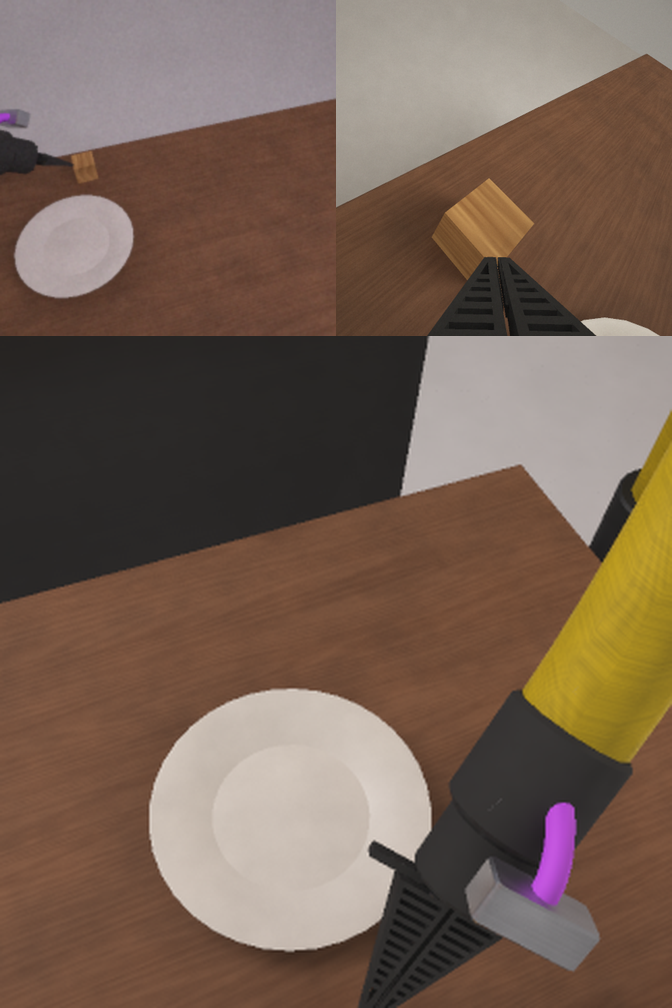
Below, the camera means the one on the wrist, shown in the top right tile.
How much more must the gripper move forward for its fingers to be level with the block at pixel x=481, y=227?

0.02 metres from the fingertips.

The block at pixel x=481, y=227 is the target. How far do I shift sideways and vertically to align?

I'd say 0.01 metres to the left and 0.01 metres up.

